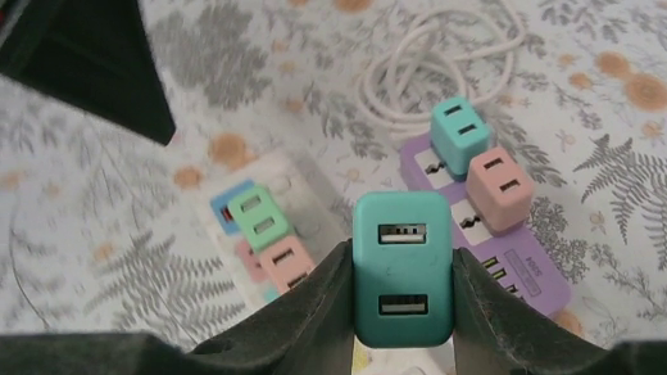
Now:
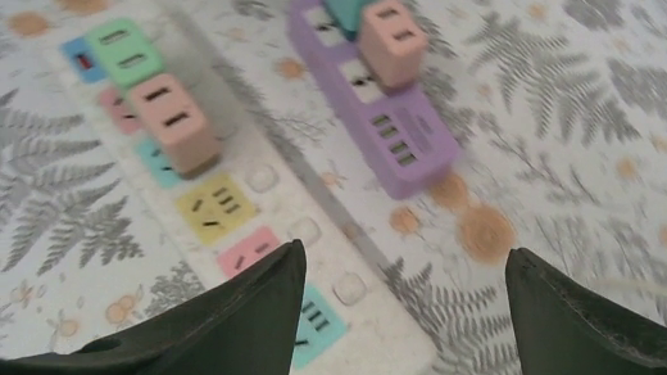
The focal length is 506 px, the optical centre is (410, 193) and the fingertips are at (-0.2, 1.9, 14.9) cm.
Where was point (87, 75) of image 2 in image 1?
[229, 227]
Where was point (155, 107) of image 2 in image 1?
[280, 268]
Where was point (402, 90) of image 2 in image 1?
[510, 232]
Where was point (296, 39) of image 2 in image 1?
[408, 179]
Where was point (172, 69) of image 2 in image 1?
[296, 221]
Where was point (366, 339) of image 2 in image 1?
out of view
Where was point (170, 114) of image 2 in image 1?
[292, 277]
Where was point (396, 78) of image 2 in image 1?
[504, 225]
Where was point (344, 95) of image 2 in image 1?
[453, 237]
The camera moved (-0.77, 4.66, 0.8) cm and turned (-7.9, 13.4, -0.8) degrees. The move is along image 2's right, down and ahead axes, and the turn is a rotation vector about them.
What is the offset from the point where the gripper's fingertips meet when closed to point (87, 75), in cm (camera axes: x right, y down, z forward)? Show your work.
In image 1: (229, 227)
Lens distortion: small
With the camera's turn undone = (229, 227) rotated by (7.9, -13.4, 0.8) degrees = (80, 153)
Shift in y = 153 − 75 = 78 px
Pixels from centre = 153 − 193 = -40 px
Depth = (focal length × move down − pixels from centre × move ahead) ÷ shift = (506 × 4.66 − (-40) × 0.8) ÷ 78 = (2357.96 − (-32)) ÷ 78 = 2389.96 ÷ 78 = 30.6 cm
Right of the camera ≈ -19.8 cm
Down from the camera ≈ -7.2 cm
Offset = (right, down, depth) − fingertips = (-19.8, -7.2, 30.6) − (-0.2, 1.9, 14.9) = (-19.6, -9.1, 15.7) cm
Would the fingertips close on that exact spot? no
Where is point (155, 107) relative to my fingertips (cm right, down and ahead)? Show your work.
In image 1: (280, 268)
Lens distortion: small
With the camera's turn undone = (280, 268) rotated by (7.9, -13.4, 0.8) degrees = (145, 198)
Shift in y = 198 − 107 = 91 px
Pixels from centre = 198 − 193 = 5 px
Depth = (focal length × move down − pixels from centre × move ahead) ÷ shift = (506 × 4.66 − 5 × 0.8) ÷ 91 = (2357.96 − 4) ÷ 91 = 2353.96 ÷ 91 = 25.9 cm
Right of the camera = (x − centre x) × depth ÷ focal length = (155 − 410) × 25.9 ÷ 506 = -13.1 cm
Down from the camera = (y − centre y) × depth ÷ focal length = (107 − 193) × 25.9 ÷ 506 = -4.4 cm
Offset = (right, down, depth) − fingertips = (-13.1, -4.4, 25.9) − (-0.2, 1.9, 14.9) = (-12.9, -6.3, 11.0) cm
Would the fingertips close on that exact spot? no
